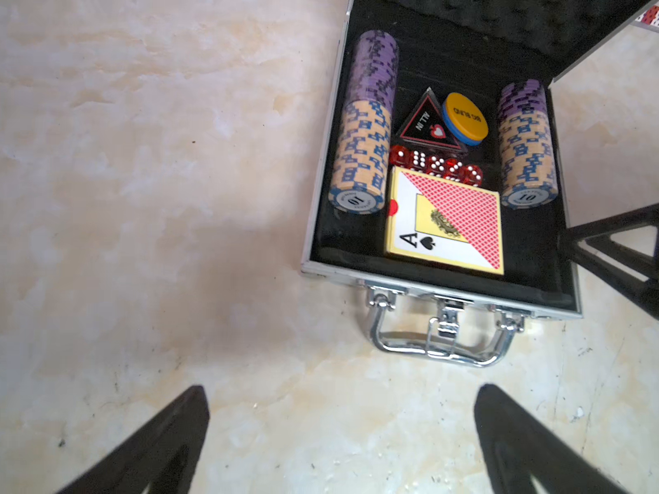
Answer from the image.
Range to point (x=645, y=197), in centimetres? Roughly is fine.
Answer:
approx. 28 centimetres
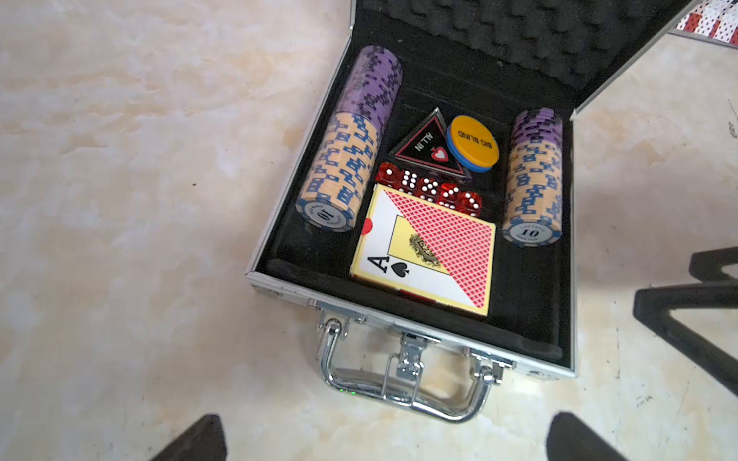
Range to point (x=697, y=394), in centimetres? Roughly is fine.
Answer:
approx. 24 centimetres
